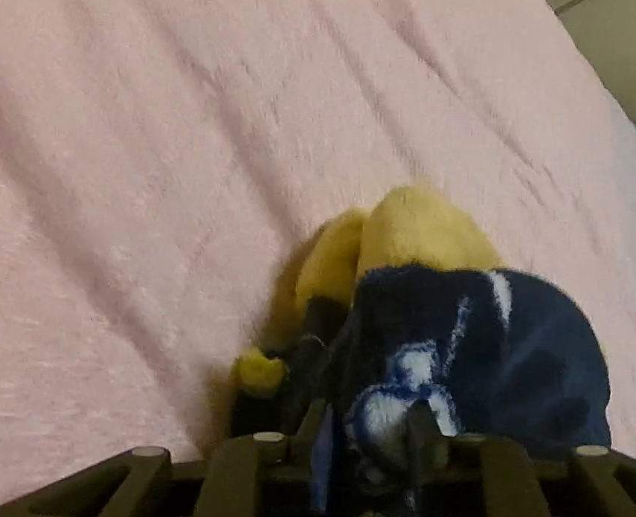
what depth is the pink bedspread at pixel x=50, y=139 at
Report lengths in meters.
0.176 m.
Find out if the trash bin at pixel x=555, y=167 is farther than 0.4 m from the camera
I don't see the trash bin anywhere in the frame.
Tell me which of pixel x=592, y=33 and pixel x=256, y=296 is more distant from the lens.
Pixel x=592, y=33.
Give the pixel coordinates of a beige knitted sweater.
I'd need a view that shows the beige knitted sweater, and this one doesn't.
